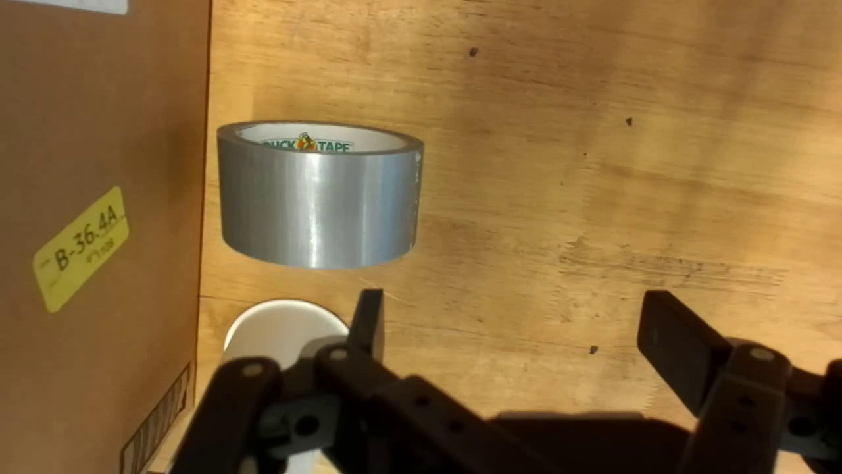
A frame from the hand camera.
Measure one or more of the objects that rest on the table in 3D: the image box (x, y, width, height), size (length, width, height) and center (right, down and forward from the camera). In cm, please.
silver duct tape roll: [217, 121, 207, 147]; [8.4, 4.7, 9.4]; [-4.3, -2.7, 22.9] cm

